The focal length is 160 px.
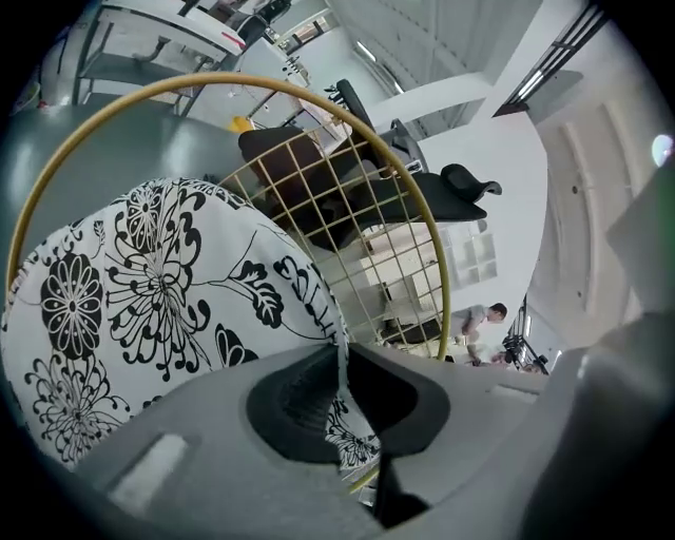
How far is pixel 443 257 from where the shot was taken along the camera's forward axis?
21.9cm

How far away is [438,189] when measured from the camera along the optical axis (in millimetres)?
580

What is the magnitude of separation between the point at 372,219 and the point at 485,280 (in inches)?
99.53

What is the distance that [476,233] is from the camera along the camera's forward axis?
1800 millimetres

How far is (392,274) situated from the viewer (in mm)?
1959

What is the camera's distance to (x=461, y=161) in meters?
1.692

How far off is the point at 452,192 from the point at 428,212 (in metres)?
0.540

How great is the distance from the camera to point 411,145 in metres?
0.932

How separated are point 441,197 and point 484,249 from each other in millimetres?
2116

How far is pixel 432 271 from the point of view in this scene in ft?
7.134

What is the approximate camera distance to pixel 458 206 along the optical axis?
18.34 inches

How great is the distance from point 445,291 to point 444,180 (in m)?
0.686

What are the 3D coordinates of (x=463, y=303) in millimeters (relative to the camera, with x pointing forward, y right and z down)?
(2096, 1945, 573)

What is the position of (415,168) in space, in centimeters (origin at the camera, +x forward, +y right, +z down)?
(100.4, 56.0, -73.0)

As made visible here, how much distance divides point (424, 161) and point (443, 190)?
65.1 centimetres

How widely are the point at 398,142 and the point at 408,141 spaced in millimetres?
84

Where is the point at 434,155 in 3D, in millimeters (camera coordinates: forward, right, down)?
(1808, 1355, -1595)

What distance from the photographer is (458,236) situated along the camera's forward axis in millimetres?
1902
